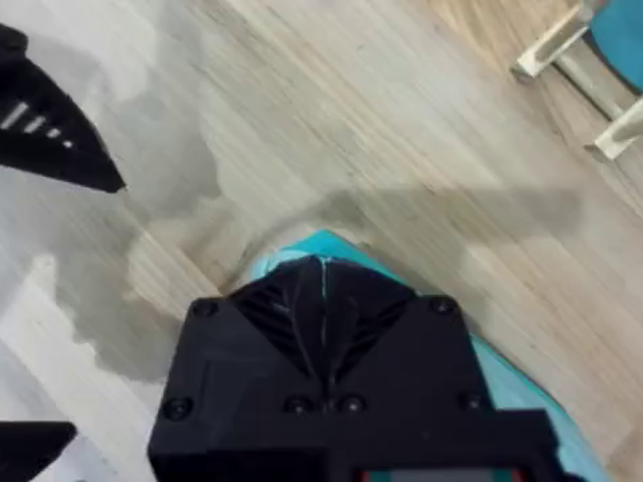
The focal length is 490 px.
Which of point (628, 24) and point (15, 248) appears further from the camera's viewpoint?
point (15, 248)

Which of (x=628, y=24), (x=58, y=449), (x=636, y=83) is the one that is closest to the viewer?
(x=58, y=449)

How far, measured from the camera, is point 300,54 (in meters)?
0.32

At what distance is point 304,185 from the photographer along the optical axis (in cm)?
32.2

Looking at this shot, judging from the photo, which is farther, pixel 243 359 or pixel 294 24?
pixel 294 24

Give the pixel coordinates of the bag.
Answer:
[327, 255]

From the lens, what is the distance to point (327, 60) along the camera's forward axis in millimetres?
320

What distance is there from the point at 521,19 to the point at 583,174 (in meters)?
0.11

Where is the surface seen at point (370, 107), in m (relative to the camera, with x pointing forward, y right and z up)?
(0.318, 0.032, 0.087)

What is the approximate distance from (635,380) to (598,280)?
0.07 meters

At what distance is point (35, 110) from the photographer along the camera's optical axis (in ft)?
0.60

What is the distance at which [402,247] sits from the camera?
31.7cm

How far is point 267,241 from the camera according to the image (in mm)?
325

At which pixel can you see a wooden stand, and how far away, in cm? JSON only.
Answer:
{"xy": [623, 131], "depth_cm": 28.2}

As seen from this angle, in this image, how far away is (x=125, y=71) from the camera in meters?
0.33

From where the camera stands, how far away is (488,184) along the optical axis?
0.31 metres

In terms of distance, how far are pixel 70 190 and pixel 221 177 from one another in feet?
0.35

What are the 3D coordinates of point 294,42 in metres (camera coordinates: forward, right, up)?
(0.321, -0.018, 0.131)

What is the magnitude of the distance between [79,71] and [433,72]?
239 mm
